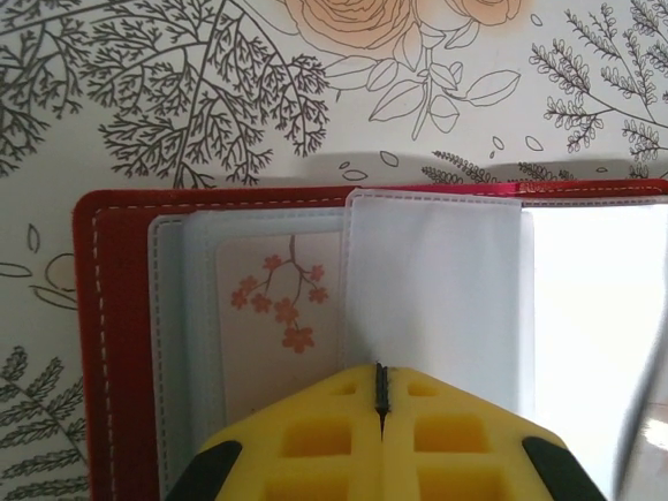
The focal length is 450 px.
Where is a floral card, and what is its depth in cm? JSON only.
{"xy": [278, 281], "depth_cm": 8.8}
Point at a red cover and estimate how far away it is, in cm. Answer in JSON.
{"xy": [113, 219], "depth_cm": 8.3}
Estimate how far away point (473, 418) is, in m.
0.07
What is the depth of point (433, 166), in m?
0.12
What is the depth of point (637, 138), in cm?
15.0
